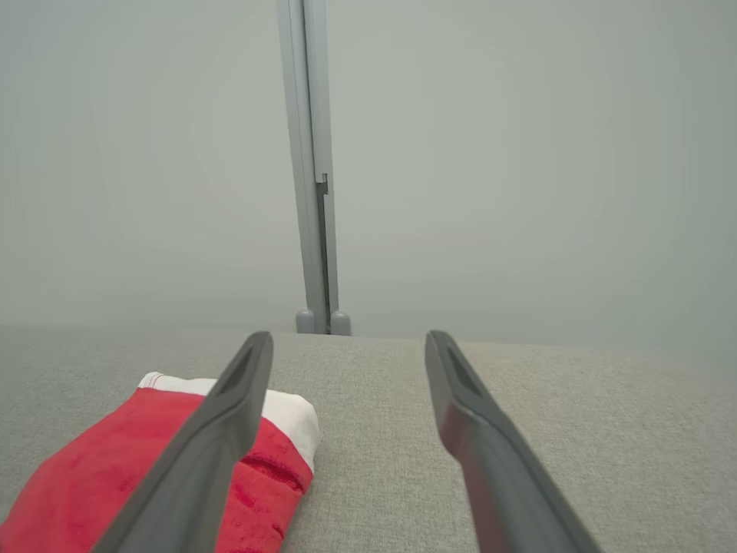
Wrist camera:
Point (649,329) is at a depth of 68 cm.
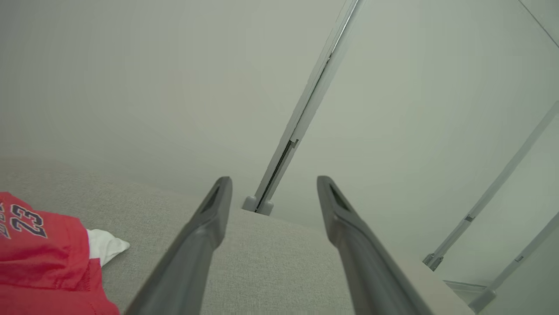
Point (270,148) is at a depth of 73 cm.
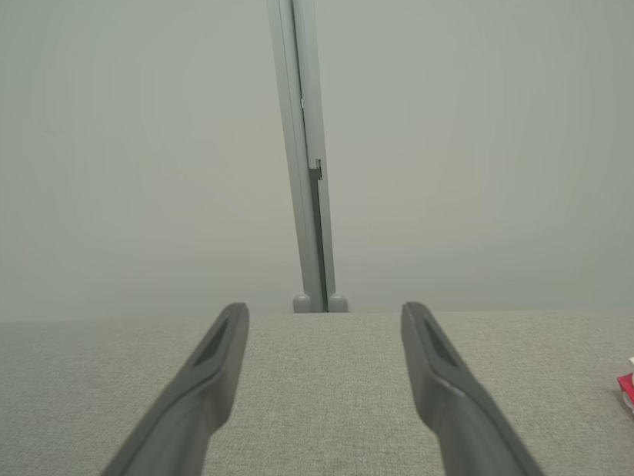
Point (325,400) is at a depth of 27 cm.
